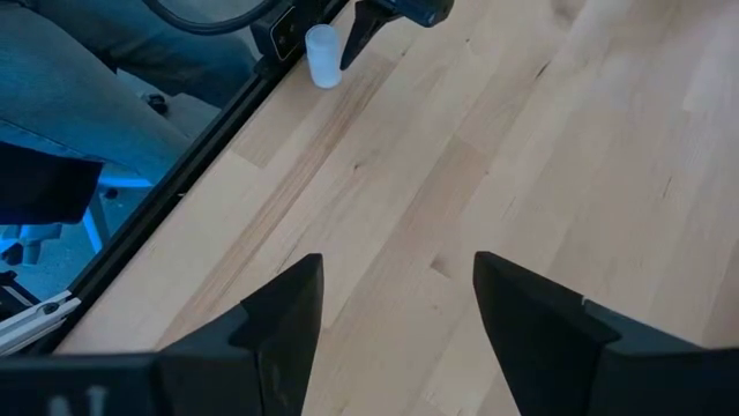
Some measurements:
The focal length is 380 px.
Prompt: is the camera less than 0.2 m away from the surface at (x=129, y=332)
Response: No.

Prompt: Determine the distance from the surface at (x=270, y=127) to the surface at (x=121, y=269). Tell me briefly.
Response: About 0.202 m, straight-line.

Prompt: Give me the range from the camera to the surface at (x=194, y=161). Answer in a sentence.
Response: Its depth is about 0.383 m.

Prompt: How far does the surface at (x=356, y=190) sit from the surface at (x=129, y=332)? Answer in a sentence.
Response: The distance is about 0.244 m.

